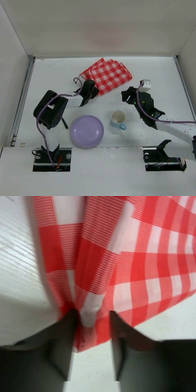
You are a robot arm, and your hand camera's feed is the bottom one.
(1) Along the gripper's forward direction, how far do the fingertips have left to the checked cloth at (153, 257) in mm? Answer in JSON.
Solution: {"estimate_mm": 86}
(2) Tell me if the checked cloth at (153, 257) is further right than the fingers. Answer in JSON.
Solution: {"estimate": true}
